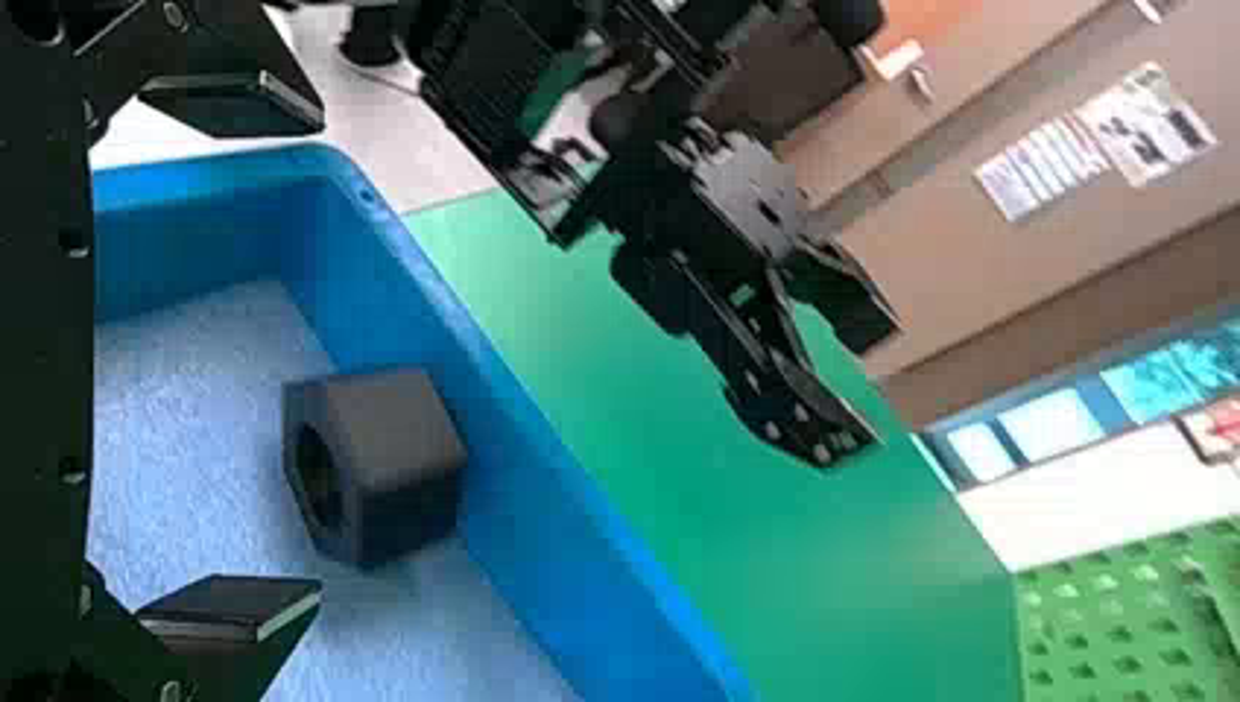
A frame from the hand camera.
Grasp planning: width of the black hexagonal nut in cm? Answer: Around 8.6 centimetres
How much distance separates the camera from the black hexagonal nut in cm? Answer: Around 26.9 centimetres
